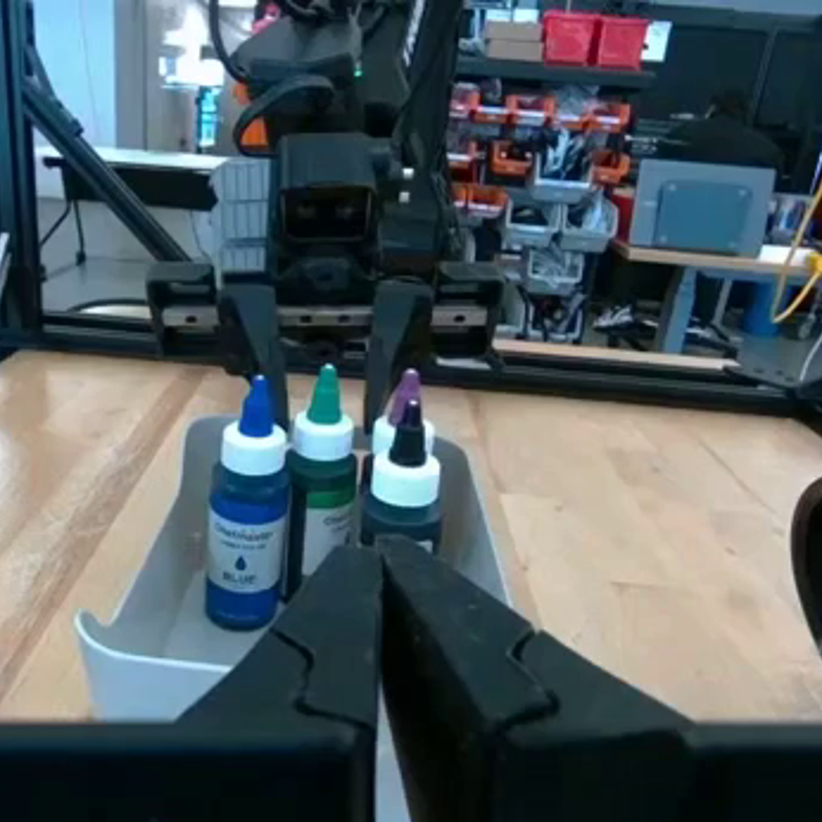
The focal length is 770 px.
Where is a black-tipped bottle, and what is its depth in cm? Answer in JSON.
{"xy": [400, 511], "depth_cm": 31.0}
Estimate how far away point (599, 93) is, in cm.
204.5
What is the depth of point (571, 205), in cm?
210.6
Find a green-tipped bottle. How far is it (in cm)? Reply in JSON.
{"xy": [321, 459], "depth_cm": 34.8}
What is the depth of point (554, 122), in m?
2.038
